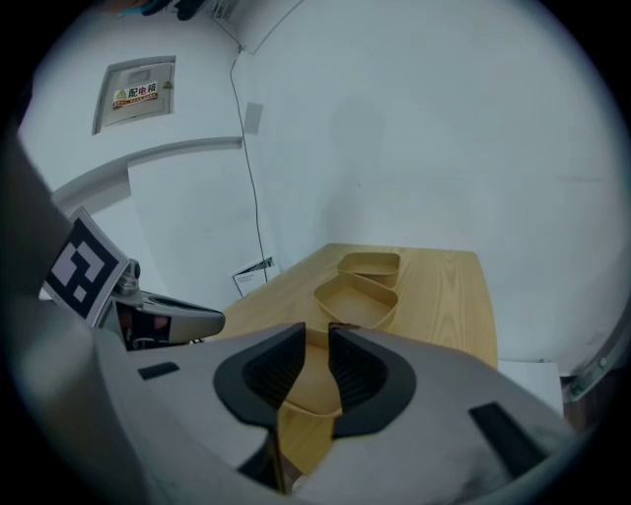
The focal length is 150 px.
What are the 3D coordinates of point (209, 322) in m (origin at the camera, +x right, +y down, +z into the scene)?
(-0.113, 0.075, 0.128)

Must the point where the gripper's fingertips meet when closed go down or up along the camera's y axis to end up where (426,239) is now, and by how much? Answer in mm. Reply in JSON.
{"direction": "up", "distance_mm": 92}

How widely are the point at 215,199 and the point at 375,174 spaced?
799 mm

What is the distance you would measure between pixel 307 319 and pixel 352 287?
133 millimetres

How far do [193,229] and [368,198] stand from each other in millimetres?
846

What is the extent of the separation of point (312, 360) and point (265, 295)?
0.894 feet

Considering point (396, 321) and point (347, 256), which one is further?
point (347, 256)

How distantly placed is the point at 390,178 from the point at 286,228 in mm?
658

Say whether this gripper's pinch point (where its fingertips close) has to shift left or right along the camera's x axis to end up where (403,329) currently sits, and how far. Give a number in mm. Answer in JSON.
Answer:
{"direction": "right", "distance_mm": 159}

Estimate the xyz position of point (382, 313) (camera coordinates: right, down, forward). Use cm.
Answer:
(12.6, 12.1, 26.2)

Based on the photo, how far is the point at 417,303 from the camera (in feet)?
0.859

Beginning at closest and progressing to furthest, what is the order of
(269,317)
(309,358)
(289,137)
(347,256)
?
1. (309,358)
2. (269,317)
3. (347,256)
4. (289,137)

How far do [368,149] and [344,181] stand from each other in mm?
153

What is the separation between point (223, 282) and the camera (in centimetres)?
78.0

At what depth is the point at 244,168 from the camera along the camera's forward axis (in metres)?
0.790

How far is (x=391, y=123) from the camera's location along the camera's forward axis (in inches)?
13.94

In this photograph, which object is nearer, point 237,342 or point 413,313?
point 237,342

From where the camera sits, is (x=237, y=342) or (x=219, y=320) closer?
(x=237, y=342)

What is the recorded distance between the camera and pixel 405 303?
0.898 feet

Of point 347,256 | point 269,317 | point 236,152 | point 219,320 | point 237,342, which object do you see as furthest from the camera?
point 236,152

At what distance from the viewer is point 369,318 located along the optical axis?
0.263 m

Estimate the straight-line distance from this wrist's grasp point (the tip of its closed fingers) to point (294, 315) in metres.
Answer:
0.247

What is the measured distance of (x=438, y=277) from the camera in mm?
303

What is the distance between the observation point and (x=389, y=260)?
398 millimetres

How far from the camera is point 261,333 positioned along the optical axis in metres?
0.083

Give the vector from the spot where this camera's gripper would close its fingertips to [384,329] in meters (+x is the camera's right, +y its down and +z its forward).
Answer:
(0.121, 0.082, 0.117)

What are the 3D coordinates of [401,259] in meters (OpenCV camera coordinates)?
(0.264, 0.028, 0.425)
